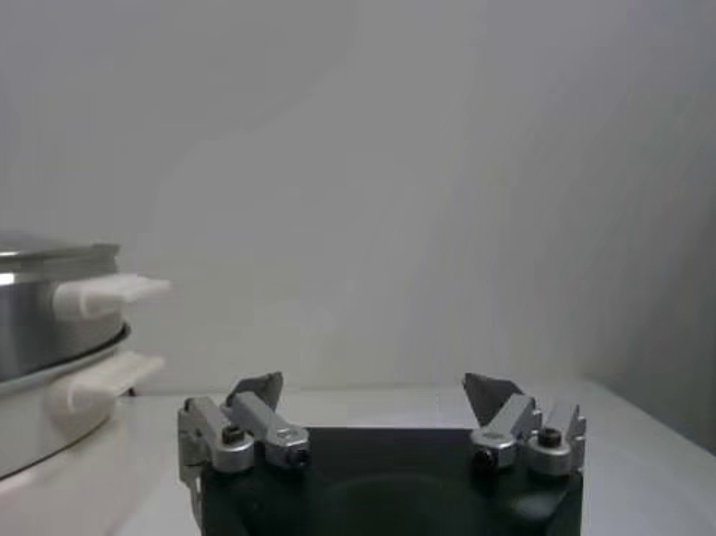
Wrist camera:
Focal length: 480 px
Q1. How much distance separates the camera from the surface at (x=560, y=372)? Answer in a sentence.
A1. By my estimate, the surface at (x=560, y=372) is 68.3 cm from the camera.

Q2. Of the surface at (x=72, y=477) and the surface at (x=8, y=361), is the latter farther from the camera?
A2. No

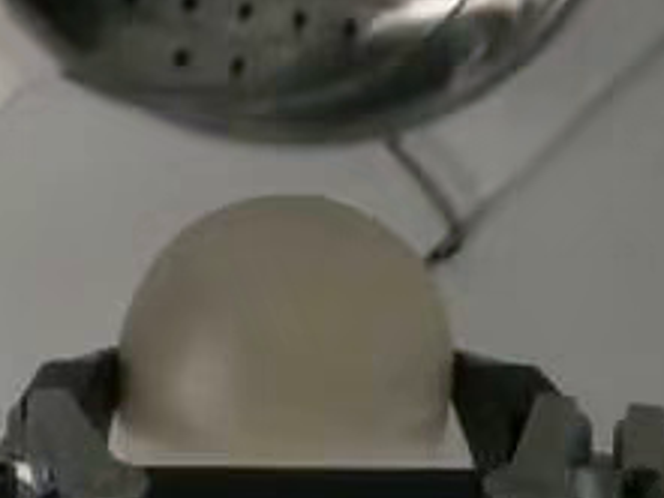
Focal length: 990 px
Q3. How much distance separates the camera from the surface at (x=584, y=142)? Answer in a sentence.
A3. By my estimate, the surface at (x=584, y=142) is 68.6 cm from the camera.

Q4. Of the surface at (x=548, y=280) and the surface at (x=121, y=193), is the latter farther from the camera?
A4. No

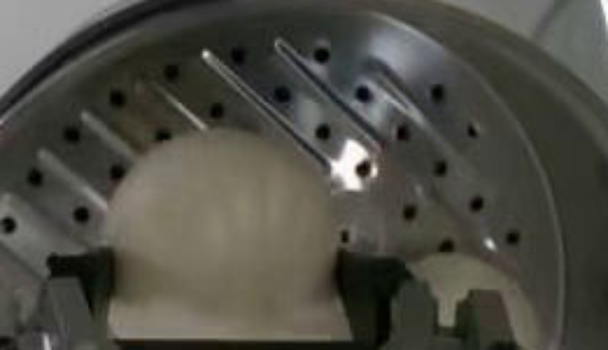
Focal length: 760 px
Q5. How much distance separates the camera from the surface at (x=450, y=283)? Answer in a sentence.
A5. By my estimate, the surface at (x=450, y=283) is 33.5 cm from the camera.

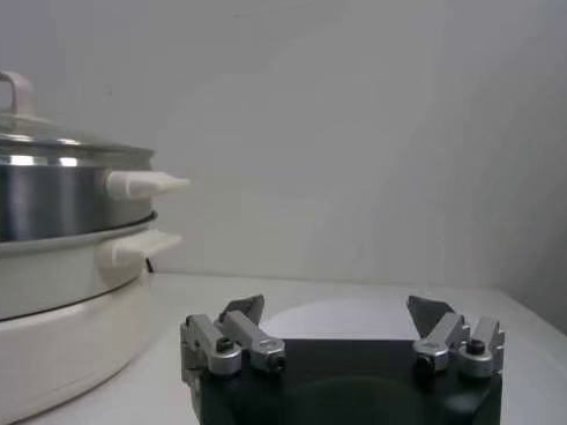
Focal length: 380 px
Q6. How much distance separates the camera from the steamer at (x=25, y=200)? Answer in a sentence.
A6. By my estimate, the steamer at (x=25, y=200) is 29.1 cm from the camera.

